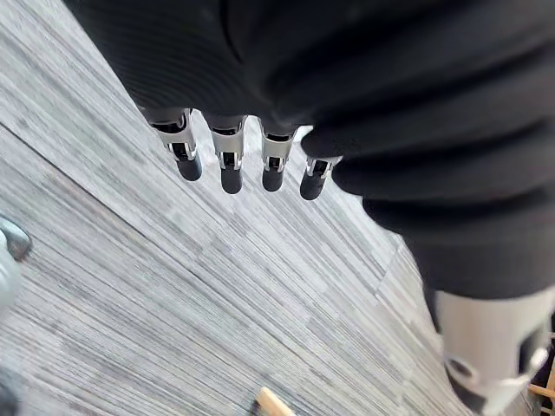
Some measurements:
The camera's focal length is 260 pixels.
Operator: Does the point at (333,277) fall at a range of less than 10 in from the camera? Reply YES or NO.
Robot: NO.
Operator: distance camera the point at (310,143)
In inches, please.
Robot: 2.9 in.
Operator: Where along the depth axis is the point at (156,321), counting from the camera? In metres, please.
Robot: 0.511 m.
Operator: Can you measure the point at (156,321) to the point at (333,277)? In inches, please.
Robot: 18.9 in.
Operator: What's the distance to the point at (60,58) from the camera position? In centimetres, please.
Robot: 44.1 cm.
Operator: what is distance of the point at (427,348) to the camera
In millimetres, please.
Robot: 1064 mm.
